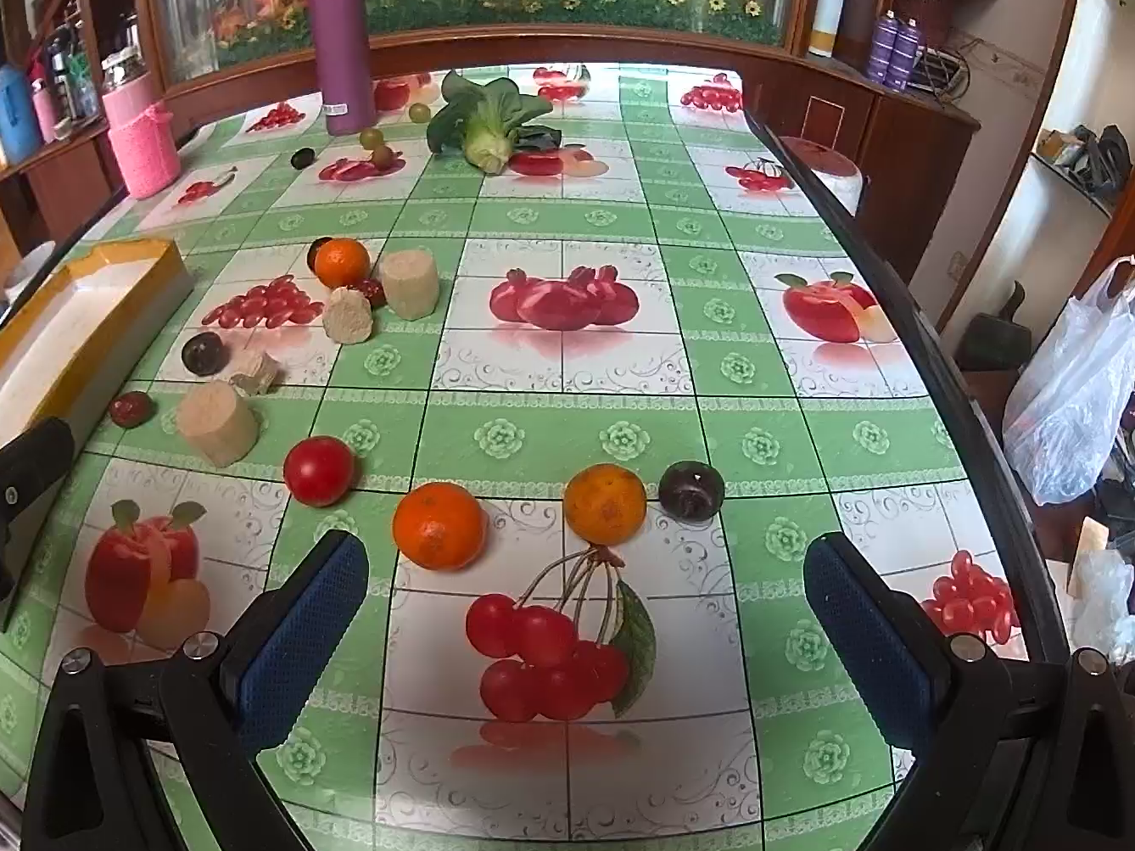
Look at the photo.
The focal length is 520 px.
* **the orange seen at (438, 519) camera depth:** 18 cm.
* **the dark round fruit seen at (688, 489) grip opening:** 3 cm.
* **the dark round fruit seen at (688, 489) z distance from camera:** 20 cm.
